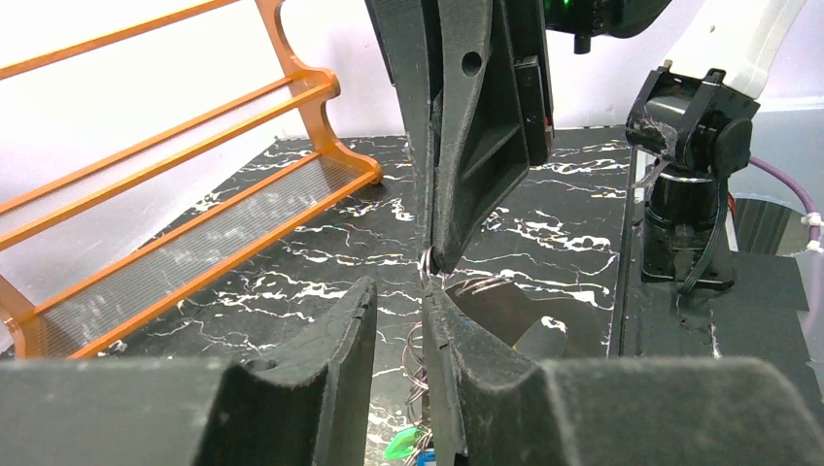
The green tag at (x=401, y=446) is located 21.4cm from the end effector's fingertips.
